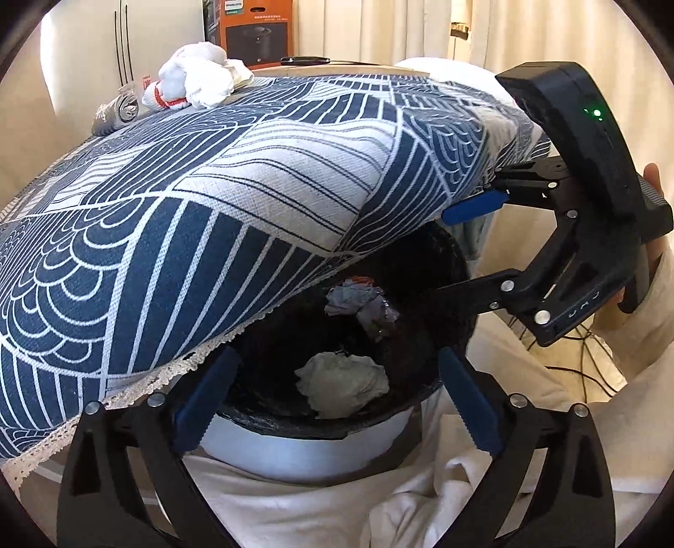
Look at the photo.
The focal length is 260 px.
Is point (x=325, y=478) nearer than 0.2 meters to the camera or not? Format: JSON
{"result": false}

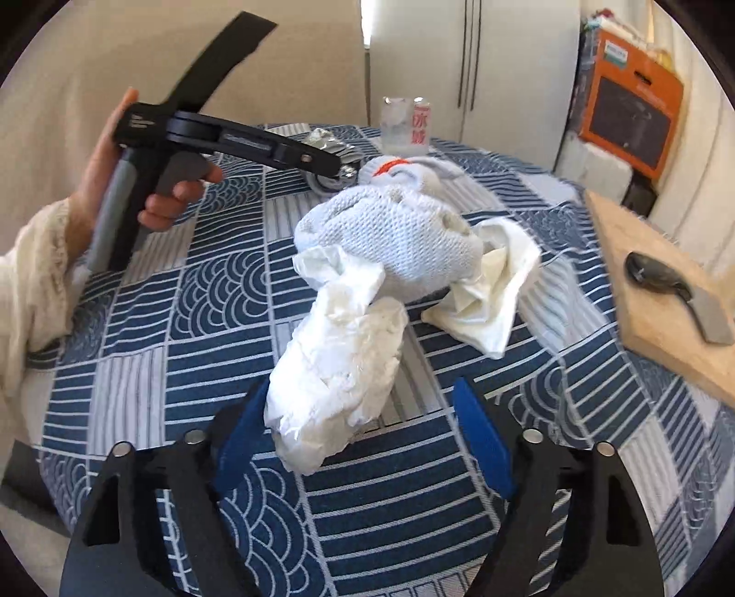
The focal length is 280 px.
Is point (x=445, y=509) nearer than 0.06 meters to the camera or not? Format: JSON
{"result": false}

